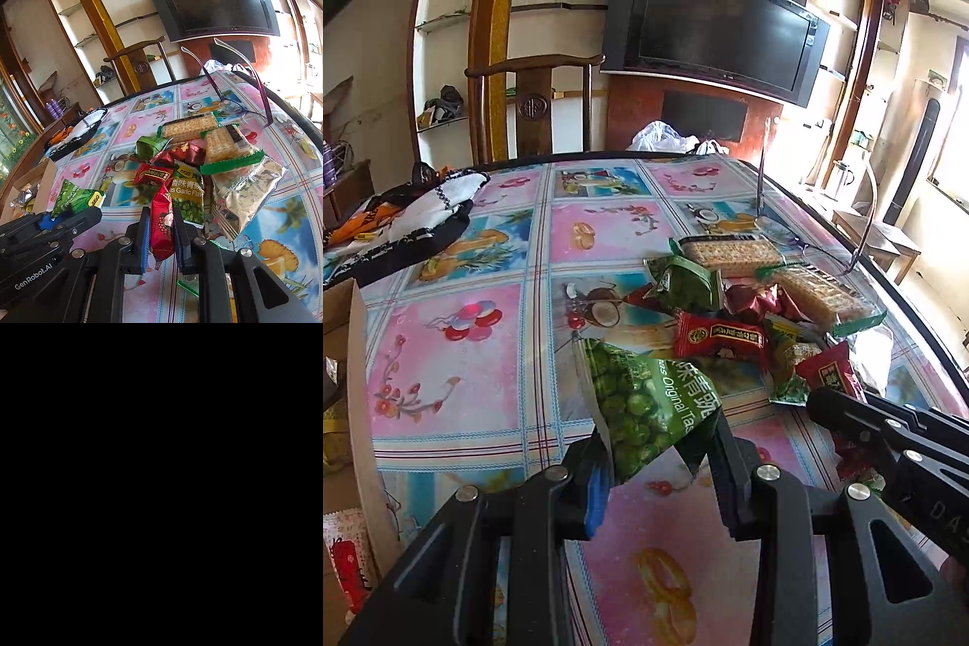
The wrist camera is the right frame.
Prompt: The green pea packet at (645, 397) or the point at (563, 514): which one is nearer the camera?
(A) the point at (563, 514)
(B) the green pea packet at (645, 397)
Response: (A) the point at (563, 514)

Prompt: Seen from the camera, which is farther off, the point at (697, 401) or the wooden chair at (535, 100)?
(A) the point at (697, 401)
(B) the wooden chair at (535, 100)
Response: (B) the wooden chair at (535, 100)

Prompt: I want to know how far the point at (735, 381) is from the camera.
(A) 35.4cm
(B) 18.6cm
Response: (B) 18.6cm

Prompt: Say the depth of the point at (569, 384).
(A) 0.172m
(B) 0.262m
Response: (A) 0.172m

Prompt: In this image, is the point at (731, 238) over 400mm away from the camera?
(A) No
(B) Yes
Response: (A) No

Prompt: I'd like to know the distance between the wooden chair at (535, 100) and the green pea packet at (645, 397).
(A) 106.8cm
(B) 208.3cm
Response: (A) 106.8cm

